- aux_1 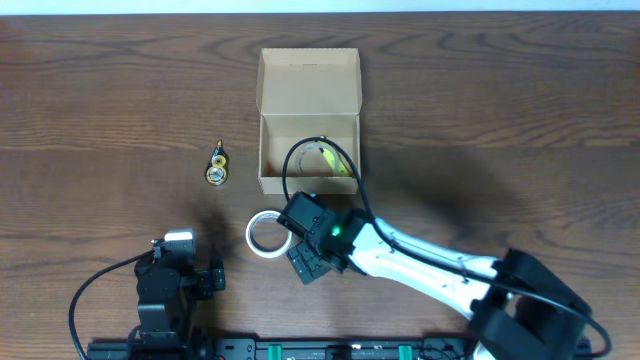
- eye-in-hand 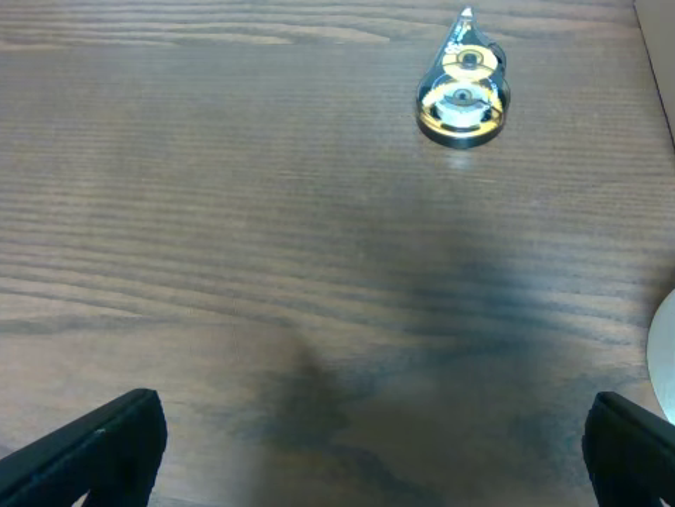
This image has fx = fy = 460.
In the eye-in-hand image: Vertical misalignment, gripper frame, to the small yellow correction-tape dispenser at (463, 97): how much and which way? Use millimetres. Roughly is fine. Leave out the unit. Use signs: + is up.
42

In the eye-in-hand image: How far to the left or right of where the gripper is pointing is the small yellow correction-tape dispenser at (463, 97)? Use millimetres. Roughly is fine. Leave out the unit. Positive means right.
46

